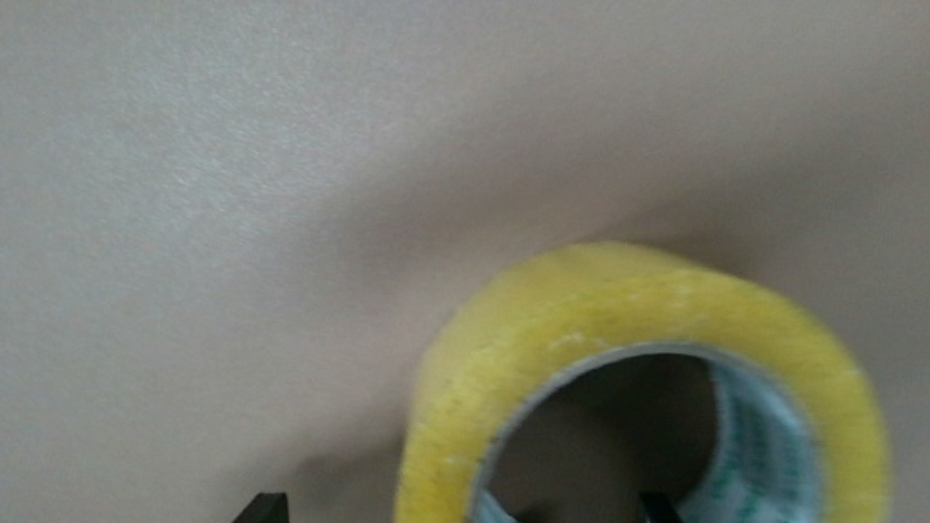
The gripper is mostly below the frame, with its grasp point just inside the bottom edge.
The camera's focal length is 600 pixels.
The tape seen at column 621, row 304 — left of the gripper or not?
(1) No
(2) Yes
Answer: (1) No
